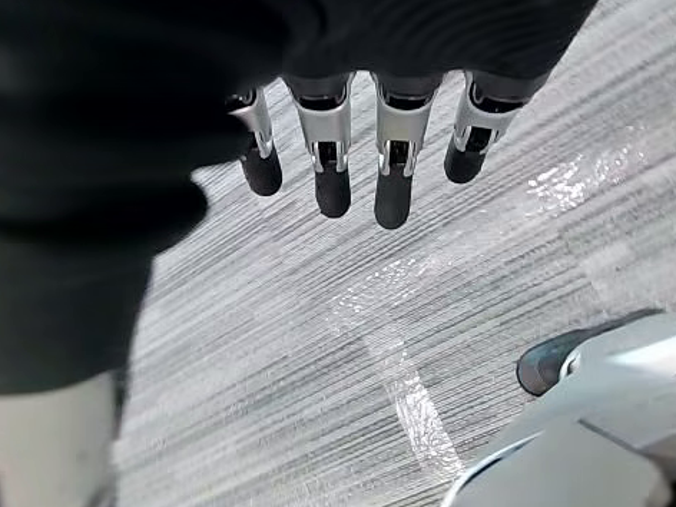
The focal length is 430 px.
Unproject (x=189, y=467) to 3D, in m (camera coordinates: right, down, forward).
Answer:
(-0.246, 0.357, 0.751)

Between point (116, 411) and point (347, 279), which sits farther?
point (347, 279)

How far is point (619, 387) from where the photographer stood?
216mm

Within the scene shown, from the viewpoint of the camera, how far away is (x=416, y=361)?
59.0cm

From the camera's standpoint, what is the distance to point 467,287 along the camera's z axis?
0.56 meters

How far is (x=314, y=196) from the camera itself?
0.67m

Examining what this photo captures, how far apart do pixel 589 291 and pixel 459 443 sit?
25.3 centimetres

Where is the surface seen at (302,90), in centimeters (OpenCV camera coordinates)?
(-1.0, -4.6, 12.1)

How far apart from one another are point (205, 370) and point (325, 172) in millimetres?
662

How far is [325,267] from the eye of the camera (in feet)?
2.16

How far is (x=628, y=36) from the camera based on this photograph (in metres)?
0.49

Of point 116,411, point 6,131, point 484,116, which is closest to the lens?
point 6,131

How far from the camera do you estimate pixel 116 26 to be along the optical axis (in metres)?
0.04

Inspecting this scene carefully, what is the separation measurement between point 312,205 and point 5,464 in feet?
1.97

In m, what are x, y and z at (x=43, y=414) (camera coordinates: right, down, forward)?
(-0.051, 0.028, 0.079)

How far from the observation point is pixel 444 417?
1.874 feet

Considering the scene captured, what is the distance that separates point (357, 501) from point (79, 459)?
61.8 cm

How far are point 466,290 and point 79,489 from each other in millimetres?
520

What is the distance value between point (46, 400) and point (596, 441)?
6.72 inches

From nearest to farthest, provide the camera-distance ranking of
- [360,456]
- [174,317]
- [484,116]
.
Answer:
[484,116], [360,456], [174,317]

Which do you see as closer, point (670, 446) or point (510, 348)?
point (670, 446)

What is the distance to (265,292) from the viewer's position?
0.70 m

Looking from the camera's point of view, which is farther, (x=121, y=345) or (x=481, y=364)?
(x=481, y=364)
